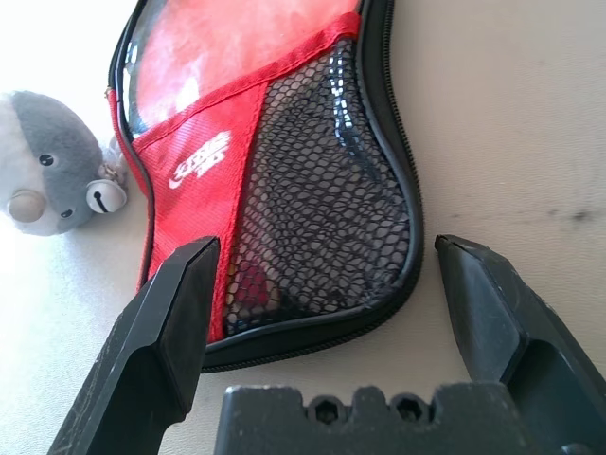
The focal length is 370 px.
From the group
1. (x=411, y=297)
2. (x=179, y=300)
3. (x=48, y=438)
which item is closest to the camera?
(x=179, y=300)

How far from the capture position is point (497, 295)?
8.5cm

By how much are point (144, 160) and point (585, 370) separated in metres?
0.182

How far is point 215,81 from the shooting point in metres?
0.177

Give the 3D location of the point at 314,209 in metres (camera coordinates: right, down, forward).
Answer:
(0.006, -0.006, 0.129)

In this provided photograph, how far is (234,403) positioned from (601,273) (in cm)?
10.6

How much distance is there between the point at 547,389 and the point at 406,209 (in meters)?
0.062

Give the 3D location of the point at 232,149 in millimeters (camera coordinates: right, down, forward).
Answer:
(-26, -31, 151)

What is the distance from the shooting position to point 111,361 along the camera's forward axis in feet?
0.234

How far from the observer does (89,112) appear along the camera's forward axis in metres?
0.282

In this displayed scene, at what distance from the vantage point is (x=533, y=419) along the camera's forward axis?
7.7 centimetres

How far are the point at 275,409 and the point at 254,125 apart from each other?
0.116 meters

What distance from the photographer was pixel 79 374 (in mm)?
180

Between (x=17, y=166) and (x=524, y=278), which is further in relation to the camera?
(x=17, y=166)

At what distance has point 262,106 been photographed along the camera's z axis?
154 millimetres

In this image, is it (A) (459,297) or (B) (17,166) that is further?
(B) (17,166)

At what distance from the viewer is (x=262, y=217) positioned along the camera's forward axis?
0.438ft

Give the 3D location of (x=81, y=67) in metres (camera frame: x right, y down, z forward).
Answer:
(-0.188, -0.138, 0.321)

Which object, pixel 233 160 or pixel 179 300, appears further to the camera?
pixel 233 160

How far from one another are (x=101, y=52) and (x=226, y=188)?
25.7cm

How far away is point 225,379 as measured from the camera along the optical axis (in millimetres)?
142

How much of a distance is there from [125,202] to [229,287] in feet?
0.390

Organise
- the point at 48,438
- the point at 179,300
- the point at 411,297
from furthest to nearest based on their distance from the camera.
1. the point at 48,438
2. the point at 411,297
3. the point at 179,300
